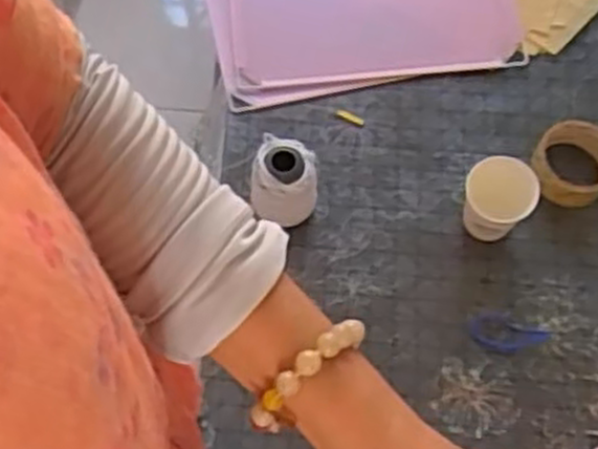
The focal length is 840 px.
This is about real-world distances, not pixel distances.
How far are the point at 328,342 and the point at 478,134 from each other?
707 mm

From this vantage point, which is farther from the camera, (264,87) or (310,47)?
(310,47)

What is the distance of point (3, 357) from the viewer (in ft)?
0.64

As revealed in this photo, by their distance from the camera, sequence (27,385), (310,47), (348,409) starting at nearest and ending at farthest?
(27,385) → (348,409) → (310,47)

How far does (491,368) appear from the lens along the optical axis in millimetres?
895

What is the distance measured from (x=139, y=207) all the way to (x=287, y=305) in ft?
0.24

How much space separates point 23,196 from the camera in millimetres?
220

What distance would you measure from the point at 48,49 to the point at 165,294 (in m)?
0.11

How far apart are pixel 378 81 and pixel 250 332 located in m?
0.71

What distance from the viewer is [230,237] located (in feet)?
1.12

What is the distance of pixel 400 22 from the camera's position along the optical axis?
1.15 metres

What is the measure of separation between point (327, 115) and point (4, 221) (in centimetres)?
81.5

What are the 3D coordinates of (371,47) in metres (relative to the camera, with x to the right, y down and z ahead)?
(0.099, -0.243, 1.160)

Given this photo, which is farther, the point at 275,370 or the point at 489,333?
the point at 489,333

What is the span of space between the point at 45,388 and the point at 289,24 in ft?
3.39

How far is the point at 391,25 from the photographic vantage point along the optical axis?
115.6cm

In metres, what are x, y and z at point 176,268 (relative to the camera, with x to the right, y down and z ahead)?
(-0.050, 0.018, 0.339)

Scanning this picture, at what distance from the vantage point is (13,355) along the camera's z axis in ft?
0.65

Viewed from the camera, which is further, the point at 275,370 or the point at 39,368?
the point at 275,370

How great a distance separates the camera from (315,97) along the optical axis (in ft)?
3.33

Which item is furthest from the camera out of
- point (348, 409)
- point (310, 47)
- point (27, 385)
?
point (310, 47)

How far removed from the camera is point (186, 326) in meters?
0.34

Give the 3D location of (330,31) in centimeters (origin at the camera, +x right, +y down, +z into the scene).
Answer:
(4.4, -26.9, 117.6)
